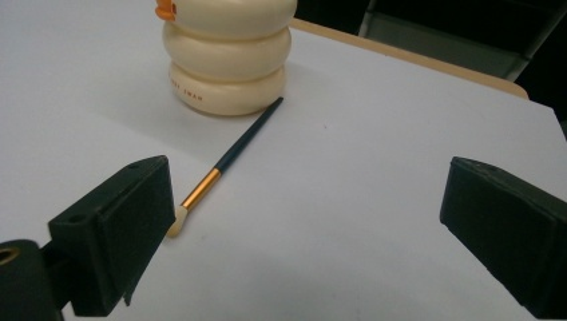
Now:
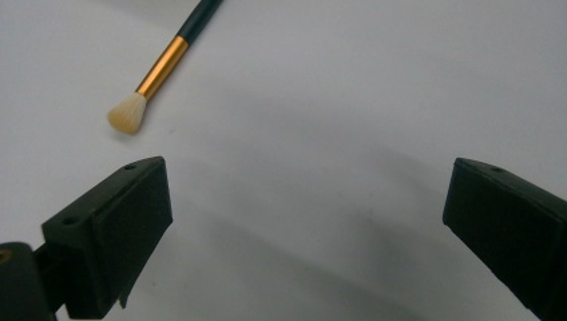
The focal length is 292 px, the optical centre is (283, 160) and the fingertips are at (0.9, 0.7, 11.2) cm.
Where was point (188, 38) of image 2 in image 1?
[222, 169]
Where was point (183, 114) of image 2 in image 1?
[214, 224]
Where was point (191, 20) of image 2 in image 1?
[226, 157]
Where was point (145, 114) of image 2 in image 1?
[184, 222]
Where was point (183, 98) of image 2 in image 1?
[215, 212]
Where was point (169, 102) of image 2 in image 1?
[203, 215]
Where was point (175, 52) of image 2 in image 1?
[212, 179]
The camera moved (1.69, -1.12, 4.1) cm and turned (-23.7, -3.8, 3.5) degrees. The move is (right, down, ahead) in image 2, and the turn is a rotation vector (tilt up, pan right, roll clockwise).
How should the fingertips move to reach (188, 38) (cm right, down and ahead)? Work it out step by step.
Same point in image 1: (222, 169)
Lens distortion: small
Corrected for the turn = (222, 169) rotated by (23.7, 3.8, -3.5) degrees = (235, 47)
Shift in x = 235 - 188 = 47 px
Pixels from centre = 235 - 283 = -48 px
Depth = (focal length * move right - pixels from centre * move ahead) / shift = (292 * 1.69 - (-48) * 4.1) / 47 = (493.48 - (-196.8)) / 47 = 690.28 / 47 = 14.7 cm
Right of the camera = (x - centre x) * depth / focal length = (188 - 283) * 14.7 / 292 = -4.8 cm
Down from the camera = (y - centre y) * depth / focal length = (38 - 160) * 14.7 / 292 = -6.1 cm
From the fingertips = (right, down, depth) - fingertips = (-4.8, -6.1, 14.7) - (0.9, 0.7, 11.2) = (-5.7, -6.8, 3.5) cm
Is that point where the fingertips would close? no
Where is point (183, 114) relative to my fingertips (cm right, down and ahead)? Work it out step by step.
Same point in image 1: (214, 224)
Lens distortion: small
Corrected for the turn = (214, 224) rotated by (23.7, 3.8, -3.5) degrees = (235, 105)
Shift in x = 235 - 183 = 52 px
Pixels from centre = 235 - 283 = -48 px
Depth = (focal length * move right - pixels from centre * move ahead) / shift = (292 * 1.69 - (-48) * 4.1) / 52 = (493.48 - (-196.8)) / 52 = 690.28 / 52 = 13.3 cm
Right of the camera = (x - centre x) * depth / focal length = (183 - 283) * 13.3 / 292 = -4.6 cm
Down from the camera = (y - centre y) * depth / focal length = (114 - 160) * 13.3 / 292 = -2.1 cm
From the fingertips = (right, down, depth) - fingertips = (-4.6, -2.1, 13.3) - (0.9, 0.7, 11.2) = (-5.5, -2.8, 2.1) cm
Is that point where the fingertips would close? no
